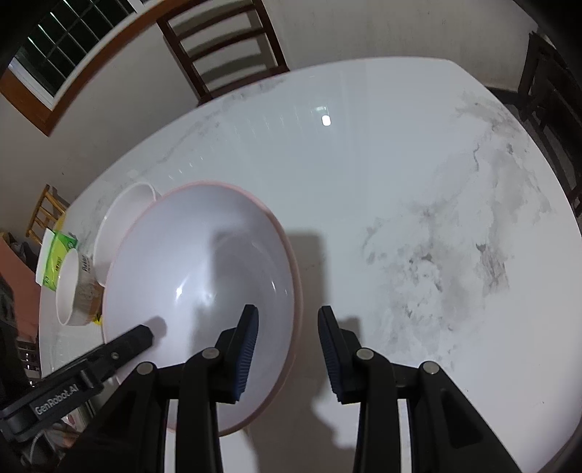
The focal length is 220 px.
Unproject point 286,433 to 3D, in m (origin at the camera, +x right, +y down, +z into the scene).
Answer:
(-0.002, 0.153, 0.124)

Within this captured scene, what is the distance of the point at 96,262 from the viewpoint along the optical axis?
0.17 metres

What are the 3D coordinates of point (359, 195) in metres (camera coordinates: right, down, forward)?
(0.061, -0.037, 0.189)

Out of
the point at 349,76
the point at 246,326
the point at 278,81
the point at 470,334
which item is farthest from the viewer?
the point at 278,81

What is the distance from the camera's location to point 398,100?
0.752 feet

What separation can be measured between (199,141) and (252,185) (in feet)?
0.49

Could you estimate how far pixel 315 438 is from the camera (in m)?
0.12

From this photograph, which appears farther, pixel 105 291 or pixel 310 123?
pixel 310 123

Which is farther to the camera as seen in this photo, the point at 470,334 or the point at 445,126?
the point at 445,126

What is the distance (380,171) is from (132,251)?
0.727 feet

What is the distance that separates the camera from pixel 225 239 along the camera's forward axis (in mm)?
155

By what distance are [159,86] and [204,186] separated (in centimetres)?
96.5

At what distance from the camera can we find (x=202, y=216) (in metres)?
0.14

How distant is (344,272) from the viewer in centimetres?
16.7

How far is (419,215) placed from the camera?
0.17 meters

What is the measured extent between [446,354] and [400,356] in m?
0.04

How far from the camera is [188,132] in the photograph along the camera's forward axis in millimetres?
317

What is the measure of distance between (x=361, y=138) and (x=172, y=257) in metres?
0.21

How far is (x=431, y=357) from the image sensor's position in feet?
0.40

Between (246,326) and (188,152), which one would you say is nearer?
(246,326)

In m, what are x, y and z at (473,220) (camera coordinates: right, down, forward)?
(0.163, -0.017, 0.151)

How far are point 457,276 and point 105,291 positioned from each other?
271mm

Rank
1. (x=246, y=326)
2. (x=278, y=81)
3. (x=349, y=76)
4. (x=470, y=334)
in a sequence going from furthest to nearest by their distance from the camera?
1. (x=278, y=81)
2. (x=349, y=76)
3. (x=470, y=334)
4. (x=246, y=326)
